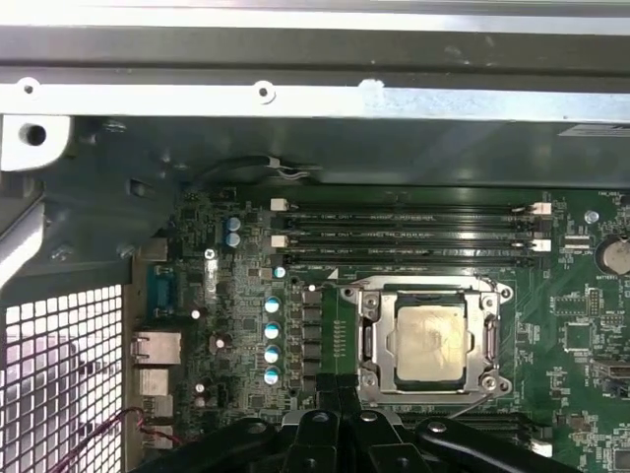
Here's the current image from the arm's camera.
In this image, the spot at [438, 341] is behind the spot at [314, 71] by roughly 5.5 inches.
The spot at [310, 431] sits 4.1 inches from the camera.
In this image, the depth of the spot at [62, 243] is roughly 4.6 inches.
